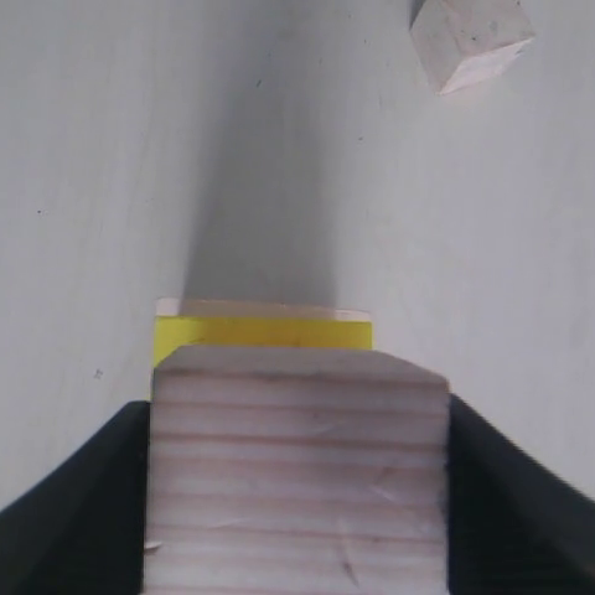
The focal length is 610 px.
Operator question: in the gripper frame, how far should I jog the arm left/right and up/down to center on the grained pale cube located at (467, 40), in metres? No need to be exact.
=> right: 0.09 m, up: 0.08 m
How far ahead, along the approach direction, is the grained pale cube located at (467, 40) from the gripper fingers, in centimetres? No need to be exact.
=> 22 cm
